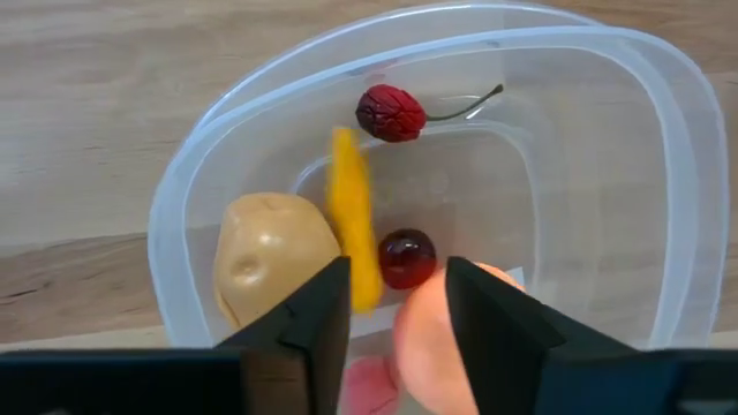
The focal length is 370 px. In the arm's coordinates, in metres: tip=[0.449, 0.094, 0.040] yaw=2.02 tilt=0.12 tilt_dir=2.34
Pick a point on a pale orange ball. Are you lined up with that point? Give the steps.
Pale orange ball: pixel (421, 334)
Spot straight below the gripper: (389, 237)
Error right in the picture: about 0.008 m
Error up in the picture: about -0.027 m
Picture right, in the arm's axes = (cos(yaw), sin(yaw)) = (cos(2.02), sin(2.02)) = (-0.434, 0.901)
Picture up, in the arm's axes = (-sin(yaw), cos(yaw)) = (-0.901, -0.434)
Move = error right * picture right + error up * picture up = 0.008 * (-0.434, 0.901) + (-0.027) * (-0.901, -0.434) = (0.021, 0.019) m
New position = tip + move = (0.449, 0.094) + (0.021, 0.019) = (0.470, 0.113) m
Distance to move = sqrt(0.021^2 + 0.019^2) = 0.028 m
Lined up (within 0.02 m)? 0.028 >= 0.02, so no
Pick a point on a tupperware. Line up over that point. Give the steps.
Tupperware: pixel (185, 196)
Spot straight below the gripper: (389, 237)
Error right in the picture: about -0.077 m
Error up in the picture: about 0.014 m
Picture right, in the arm's axes = (cos(yaw), sin(yaw)) = (cos(2.02), sin(2.02)) = (-0.434, 0.901)
Picture up, in the arm's axes = (-sin(yaw), cos(yaw)) = (-0.901, -0.434)
Move = error right * picture right + error up * picture up = -0.077 * (-0.434, 0.901) + 0.014 * (-0.901, -0.434) = (0.021, -0.075) m
New position = tip + move = (0.449, 0.094) + (0.021, -0.075) = (0.470, 0.019) m
Distance to move = sqrt(0.021^2 + (-0.075)^2) = 0.078 m
Lined up before the move (within 0.02 m)? 0.078 >= 0.02, so no
